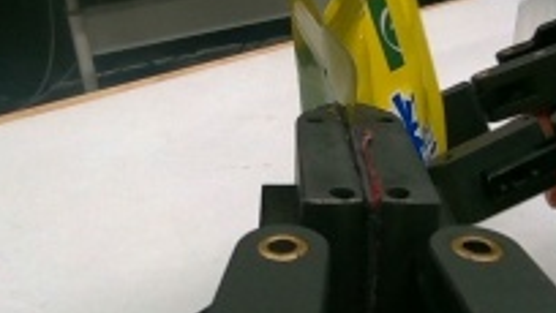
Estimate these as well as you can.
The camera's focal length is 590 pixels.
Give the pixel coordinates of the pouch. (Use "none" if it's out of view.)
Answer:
column 377, row 23
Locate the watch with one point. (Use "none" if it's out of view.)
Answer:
none
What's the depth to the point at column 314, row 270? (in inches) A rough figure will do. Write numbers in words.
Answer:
three inches
